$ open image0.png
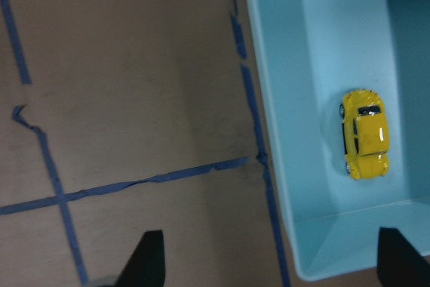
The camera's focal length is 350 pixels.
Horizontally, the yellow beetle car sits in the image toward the right.
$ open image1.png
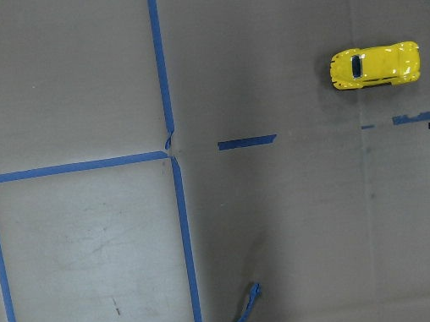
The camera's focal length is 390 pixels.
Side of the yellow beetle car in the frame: right.
